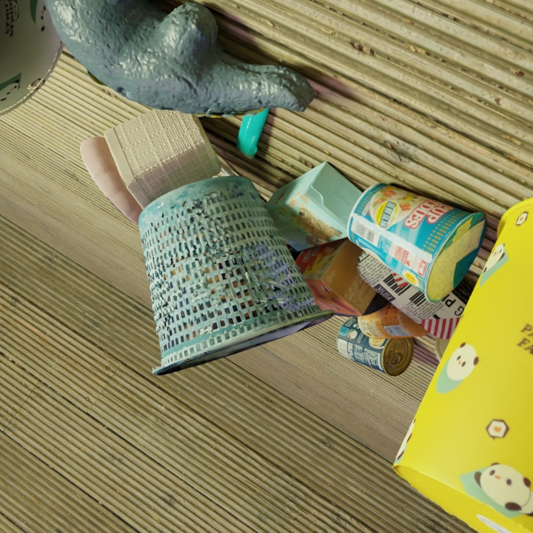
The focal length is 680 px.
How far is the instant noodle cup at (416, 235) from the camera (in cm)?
68.5
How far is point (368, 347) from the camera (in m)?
1.109
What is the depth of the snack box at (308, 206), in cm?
82.9
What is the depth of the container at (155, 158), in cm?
83.3
